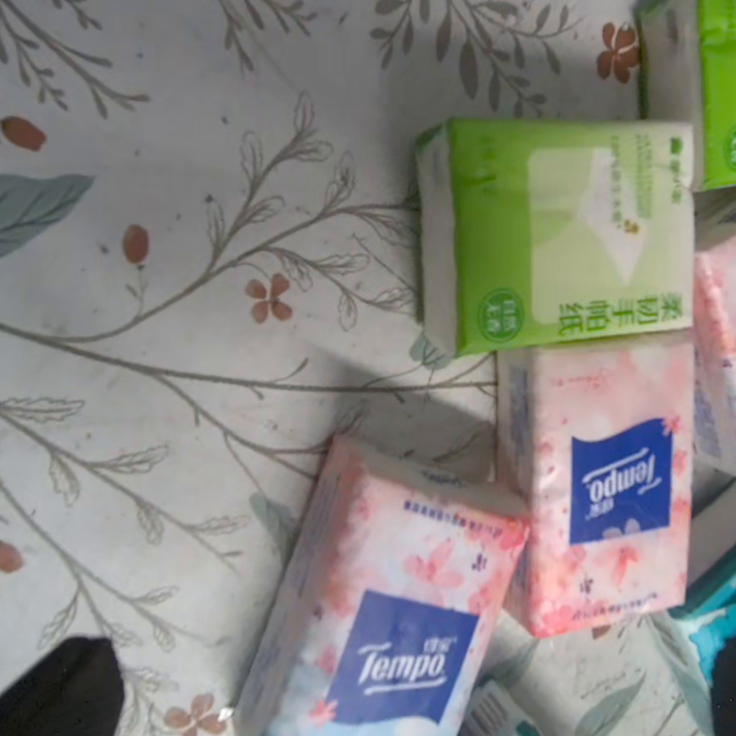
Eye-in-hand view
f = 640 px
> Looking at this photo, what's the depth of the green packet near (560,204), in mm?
Maybe 154 mm.
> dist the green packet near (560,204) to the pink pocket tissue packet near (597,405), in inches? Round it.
Just about 2 in.
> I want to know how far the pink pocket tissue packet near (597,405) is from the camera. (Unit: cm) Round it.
Somewhere near 16 cm.
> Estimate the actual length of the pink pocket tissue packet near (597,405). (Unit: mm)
My estimate is 72 mm.
